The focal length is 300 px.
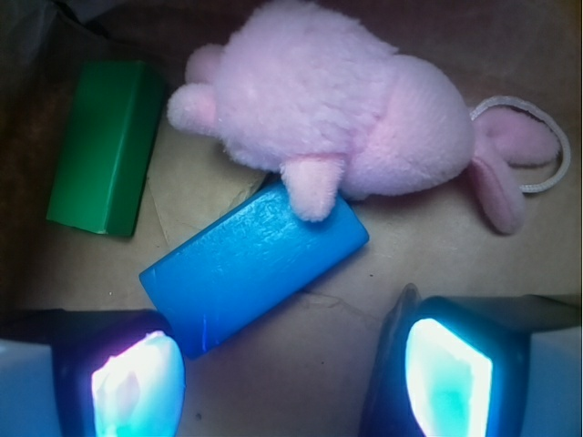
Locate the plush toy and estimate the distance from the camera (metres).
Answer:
[337, 118], 0.062 metres

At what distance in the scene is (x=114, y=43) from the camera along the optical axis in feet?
0.40

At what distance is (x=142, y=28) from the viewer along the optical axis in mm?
114

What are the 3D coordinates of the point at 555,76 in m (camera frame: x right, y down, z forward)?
(0.077, -0.041, 0.073)

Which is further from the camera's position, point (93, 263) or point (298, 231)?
point (93, 263)

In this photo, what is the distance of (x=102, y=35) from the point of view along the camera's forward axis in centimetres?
12.1

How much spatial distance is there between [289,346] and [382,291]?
0.04 m

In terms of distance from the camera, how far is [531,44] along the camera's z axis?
0.07m

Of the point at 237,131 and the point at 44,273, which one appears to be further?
the point at 44,273

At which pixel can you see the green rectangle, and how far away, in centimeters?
(101,146), 10.2 centimeters

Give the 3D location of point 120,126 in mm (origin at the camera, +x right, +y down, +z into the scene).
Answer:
(-54, -33, 101)

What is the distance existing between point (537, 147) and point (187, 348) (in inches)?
4.44

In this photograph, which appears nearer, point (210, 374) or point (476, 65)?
point (476, 65)

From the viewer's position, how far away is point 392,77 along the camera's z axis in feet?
0.21

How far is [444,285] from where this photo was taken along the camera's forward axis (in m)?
0.09

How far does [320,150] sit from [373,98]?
0.050 feet

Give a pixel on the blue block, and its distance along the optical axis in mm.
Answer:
(255,264), 83 mm

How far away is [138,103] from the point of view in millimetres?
103

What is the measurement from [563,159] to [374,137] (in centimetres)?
6.2

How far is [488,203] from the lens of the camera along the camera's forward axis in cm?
7.8
